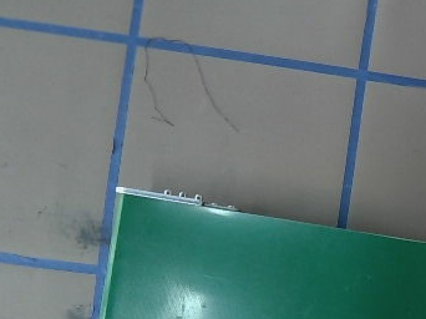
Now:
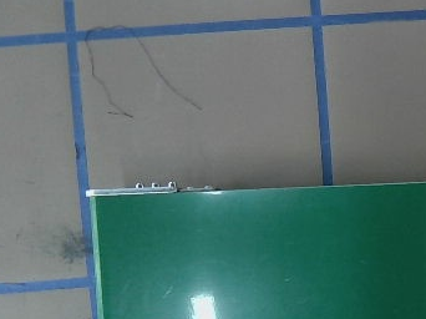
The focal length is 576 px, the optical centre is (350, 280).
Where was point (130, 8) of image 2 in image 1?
[192, 26]
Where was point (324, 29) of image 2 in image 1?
[367, 83]
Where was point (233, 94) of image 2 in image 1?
[271, 124]
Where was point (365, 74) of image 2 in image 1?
[396, 131]
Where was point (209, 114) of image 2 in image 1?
[245, 138]
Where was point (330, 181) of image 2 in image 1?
[344, 224]
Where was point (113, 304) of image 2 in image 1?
[119, 297]
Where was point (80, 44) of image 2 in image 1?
[139, 49]
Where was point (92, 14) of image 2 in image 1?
[157, 24]
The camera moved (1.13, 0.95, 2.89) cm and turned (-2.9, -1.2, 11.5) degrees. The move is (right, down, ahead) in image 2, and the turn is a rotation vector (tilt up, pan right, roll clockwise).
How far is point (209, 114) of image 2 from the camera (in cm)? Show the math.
Match in image 1: (245, 138)
Lens distortion: small
With the camera's turn undone = (245, 138) rotated by (2.9, 1.2, -11.5) degrees = (227, 130)
Parallax in x = 227 − 209 = 18 px
Pixels from centre = 227 − 350 = -123 px
Depth = (focal length × move right − pixels from centre × move ahead) / parallax = (576 × 1.13 − (-123) × 2.89) / 18 = (650.88 − (-355.47)) / 18 = 1006.35 / 18 = 55.9 cm
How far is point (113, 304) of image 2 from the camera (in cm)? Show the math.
Match in image 1: (119, 297)
Lens distortion: small
With the camera's turn undone = (119, 297) rotated by (2.9, 1.2, -11.5) degrees = (138, 312)
Parallax in x = 138 − 113 = 25 px
Pixels from centre = 138 − 350 = -212 px
Depth = (focal length × move right − pixels from centre × move ahead) / parallax = (576 × 1.13 − (-212) × 2.89) / 25 = (650.88 − (-612.68)) / 25 = 1263.56 / 25 = 50.5 cm
